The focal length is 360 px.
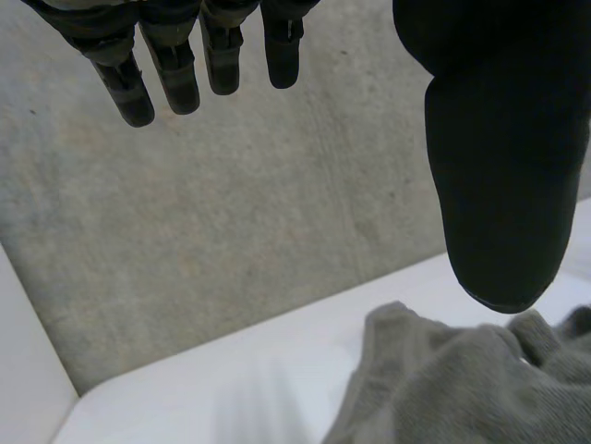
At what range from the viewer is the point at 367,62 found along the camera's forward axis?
65.1 cm

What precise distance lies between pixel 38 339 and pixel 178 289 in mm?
229

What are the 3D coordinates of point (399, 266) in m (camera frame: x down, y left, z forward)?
(0.084, -0.208, 0.732)

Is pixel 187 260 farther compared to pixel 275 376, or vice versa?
pixel 187 260

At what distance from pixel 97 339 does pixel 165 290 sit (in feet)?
0.487

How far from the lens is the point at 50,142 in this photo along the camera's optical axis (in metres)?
0.577

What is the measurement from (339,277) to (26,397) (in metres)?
0.529

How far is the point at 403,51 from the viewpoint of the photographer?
66.2 centimetres

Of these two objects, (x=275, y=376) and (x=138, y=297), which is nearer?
(x=275, y=376)

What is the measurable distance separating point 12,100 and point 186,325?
46.0cm

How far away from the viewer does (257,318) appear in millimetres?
691

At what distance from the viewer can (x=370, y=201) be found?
0.697 meters

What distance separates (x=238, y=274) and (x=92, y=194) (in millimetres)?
281

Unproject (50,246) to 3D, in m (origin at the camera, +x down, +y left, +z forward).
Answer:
(0.036, 0.412, 0.602)

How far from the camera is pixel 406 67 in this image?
26.26 inches

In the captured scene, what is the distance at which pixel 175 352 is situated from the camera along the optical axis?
0.671 meters

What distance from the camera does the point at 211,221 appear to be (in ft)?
2.118

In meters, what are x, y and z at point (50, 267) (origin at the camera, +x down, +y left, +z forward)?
(0.072, 0.416, 0.607)

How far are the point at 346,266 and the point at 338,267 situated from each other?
0.67 inches

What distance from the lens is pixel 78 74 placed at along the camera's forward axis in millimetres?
568

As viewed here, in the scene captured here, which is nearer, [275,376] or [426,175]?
[275,376]
